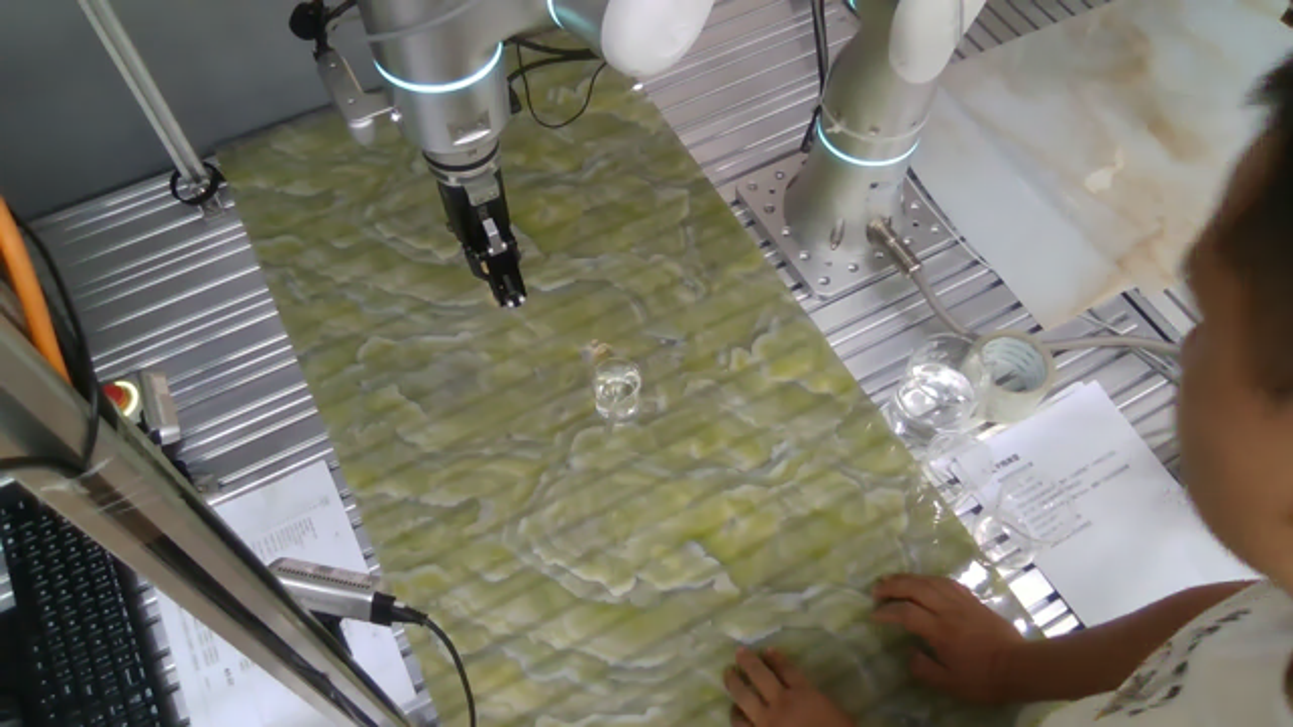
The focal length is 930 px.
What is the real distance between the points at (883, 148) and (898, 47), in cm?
15.6
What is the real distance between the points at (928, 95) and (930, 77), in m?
0.033
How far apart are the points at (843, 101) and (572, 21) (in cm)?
47.6
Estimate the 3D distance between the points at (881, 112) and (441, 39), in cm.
55.5
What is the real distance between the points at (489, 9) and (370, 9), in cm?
8.4
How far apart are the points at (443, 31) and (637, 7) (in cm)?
14.3
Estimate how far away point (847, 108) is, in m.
1.061
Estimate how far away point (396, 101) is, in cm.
74.0
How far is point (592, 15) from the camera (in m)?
0.656
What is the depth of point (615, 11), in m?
0.643
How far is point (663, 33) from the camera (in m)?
0.665
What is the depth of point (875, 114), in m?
1.047
